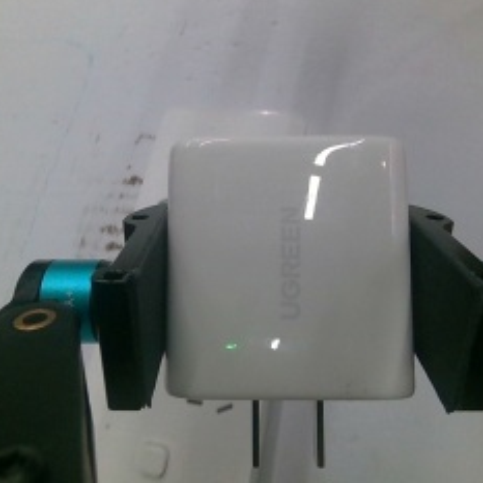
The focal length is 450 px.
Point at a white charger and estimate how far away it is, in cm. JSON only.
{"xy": [289, 330], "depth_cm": 8.8}
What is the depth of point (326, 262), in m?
0.088
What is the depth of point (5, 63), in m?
0.350
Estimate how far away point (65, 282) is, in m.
0.086
